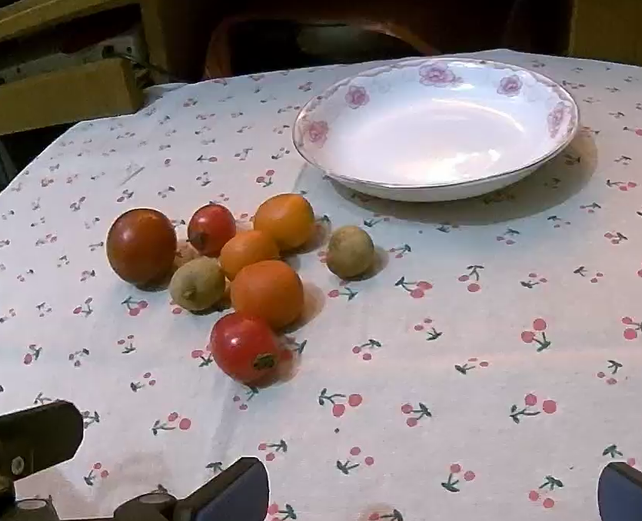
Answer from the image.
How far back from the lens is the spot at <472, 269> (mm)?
278 millimetres.
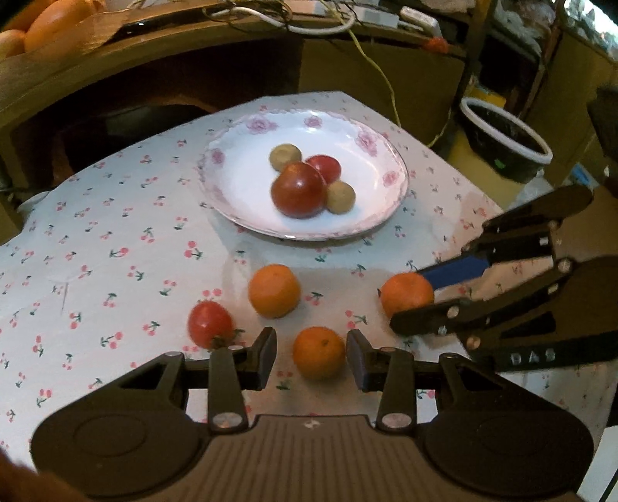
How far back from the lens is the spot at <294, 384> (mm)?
163 millimetres.
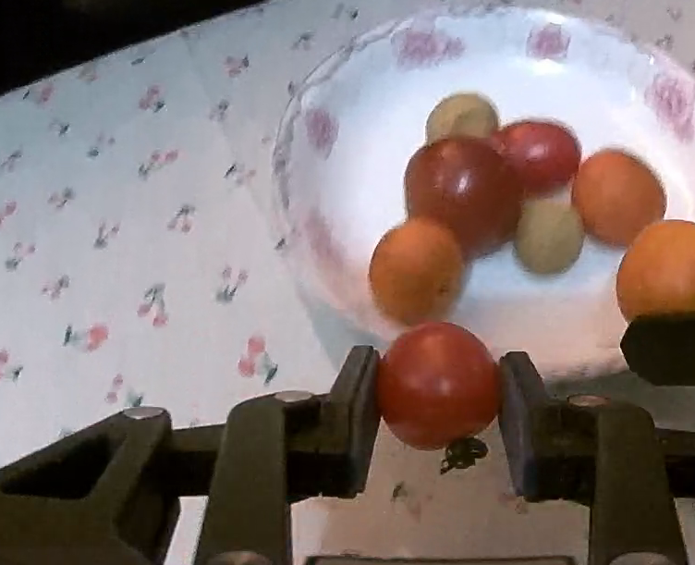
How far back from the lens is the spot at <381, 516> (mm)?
205 millimetres.
